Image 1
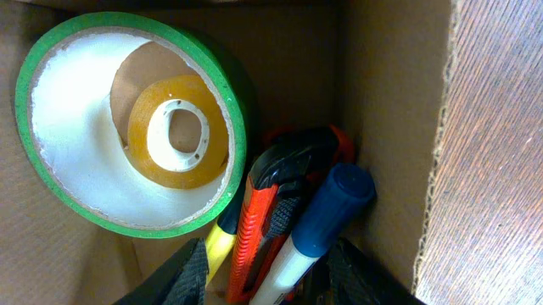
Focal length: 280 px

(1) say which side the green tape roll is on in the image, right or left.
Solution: left
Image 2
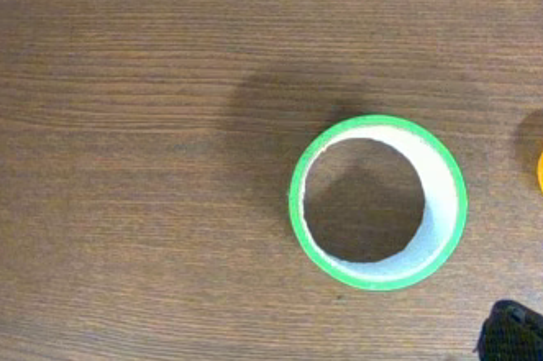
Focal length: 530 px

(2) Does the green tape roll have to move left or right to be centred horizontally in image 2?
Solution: left
